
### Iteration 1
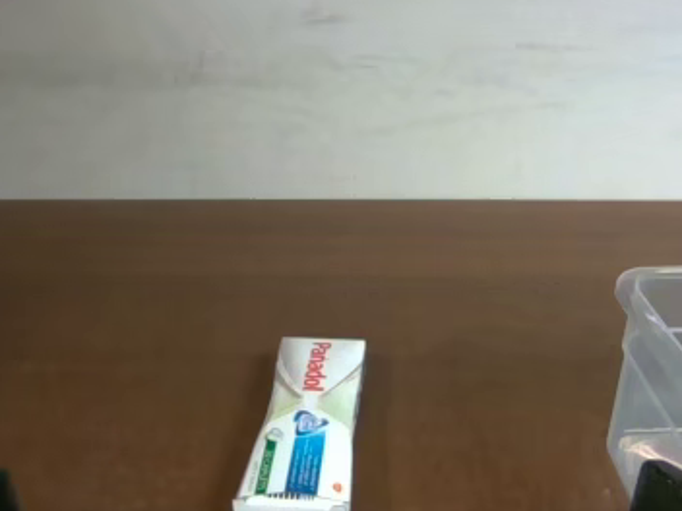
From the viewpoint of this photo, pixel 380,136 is 59.8 cm away.

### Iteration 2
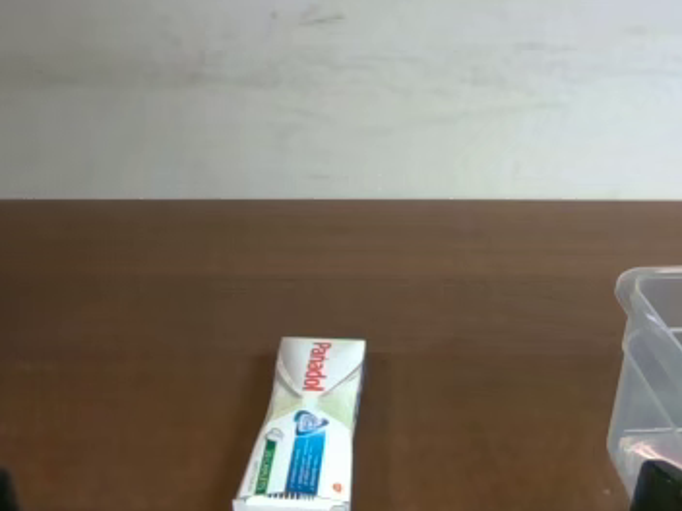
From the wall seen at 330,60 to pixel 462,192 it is 17.9 cm.
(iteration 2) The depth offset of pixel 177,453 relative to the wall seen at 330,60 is -23.6 cm.

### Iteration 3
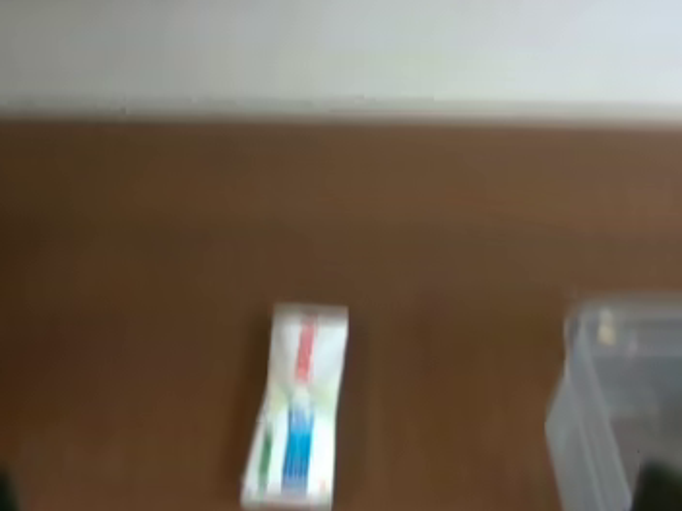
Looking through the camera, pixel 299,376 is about 38.6 cm away.
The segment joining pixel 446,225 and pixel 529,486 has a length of 22.3 cm.
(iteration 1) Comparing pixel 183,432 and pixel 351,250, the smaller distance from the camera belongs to pixel 183,432.
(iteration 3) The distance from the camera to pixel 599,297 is 47.2 cm.
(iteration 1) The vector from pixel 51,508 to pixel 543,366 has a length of 29.0 cm.
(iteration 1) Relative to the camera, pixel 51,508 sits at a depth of 30.0 cm.
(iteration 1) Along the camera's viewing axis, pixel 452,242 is 54.5 cm out.
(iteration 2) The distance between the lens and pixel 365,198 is 62.9 cm.
